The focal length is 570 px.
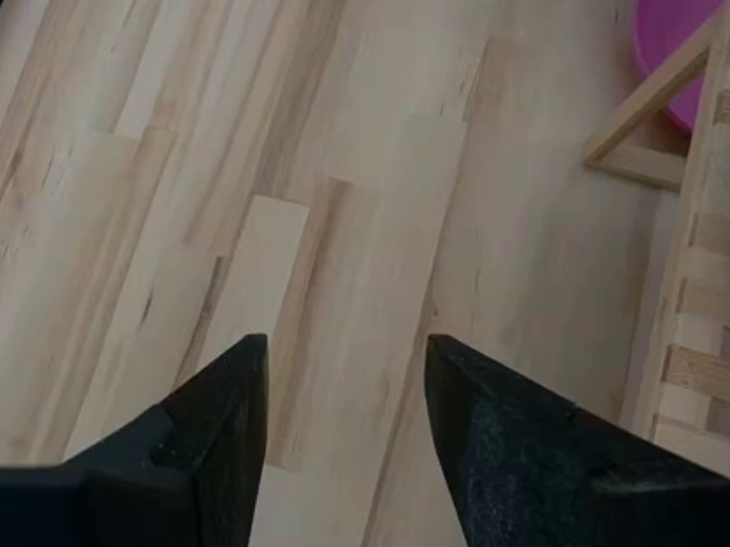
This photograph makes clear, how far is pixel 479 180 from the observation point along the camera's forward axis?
1.358 feet

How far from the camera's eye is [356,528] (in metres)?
0.364

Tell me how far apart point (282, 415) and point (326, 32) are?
0.940 ft

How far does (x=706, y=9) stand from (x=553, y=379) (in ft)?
0.973

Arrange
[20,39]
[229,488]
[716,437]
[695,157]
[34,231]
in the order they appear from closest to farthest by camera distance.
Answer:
[229,488]
[716,437]
[695,157]
[34,231]
[20,39]

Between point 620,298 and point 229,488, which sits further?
point 620,298

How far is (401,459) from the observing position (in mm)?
374

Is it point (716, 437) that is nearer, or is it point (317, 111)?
point (716, 437)

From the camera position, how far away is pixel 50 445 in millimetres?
365

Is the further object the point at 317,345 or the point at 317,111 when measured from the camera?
the point at 317,111

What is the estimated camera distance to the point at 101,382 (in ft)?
1.231

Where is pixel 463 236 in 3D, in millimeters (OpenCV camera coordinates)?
(67, -26, 405)

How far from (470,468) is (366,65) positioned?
1.272 ft

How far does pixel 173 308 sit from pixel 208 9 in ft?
0.781

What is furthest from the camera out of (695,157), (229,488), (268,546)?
(268,546)

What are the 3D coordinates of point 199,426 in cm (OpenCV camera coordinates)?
(-2.0, 1.9, 6.7)

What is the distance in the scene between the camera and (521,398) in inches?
3.17

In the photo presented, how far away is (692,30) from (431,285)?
0.888 ft

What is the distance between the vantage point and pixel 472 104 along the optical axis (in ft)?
1.395

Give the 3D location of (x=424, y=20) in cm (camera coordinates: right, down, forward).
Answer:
(4.4, -19.3, 43.8)

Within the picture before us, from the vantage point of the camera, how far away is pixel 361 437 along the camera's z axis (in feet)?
1.232

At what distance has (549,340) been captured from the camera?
15.48 inches

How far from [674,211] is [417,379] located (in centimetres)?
21.3
